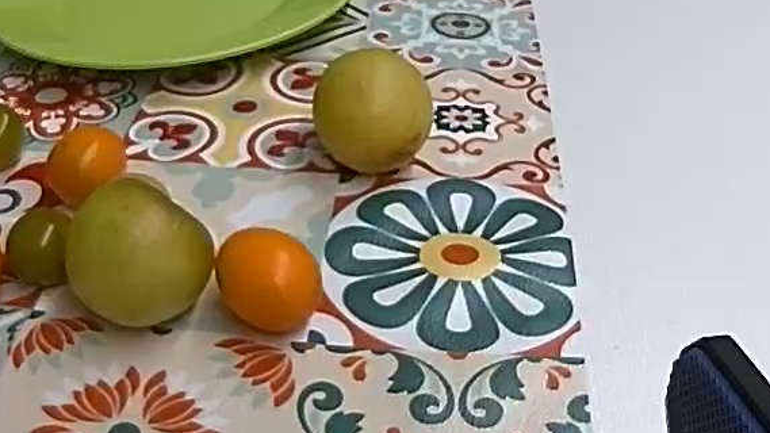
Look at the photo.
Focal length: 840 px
<question>Is the large green fruit at pixel (x=136, y=251) the wrong answer to 'which is more to the right in this image, the large green fruit at pixel (x=136, y=251) or the orange at pixel (x=263, y=269)?'</question>
<answer>Yes</answer>
<question>If a vertical crop line were drawn between the orange at pixel (x=263, y=269) and the large green fruit at pixel (x=136, y=251), which side, left or right, should you keep to retain the large green fruit at pixel (x=136, y=251)?</question>
<answer>Left</answer>
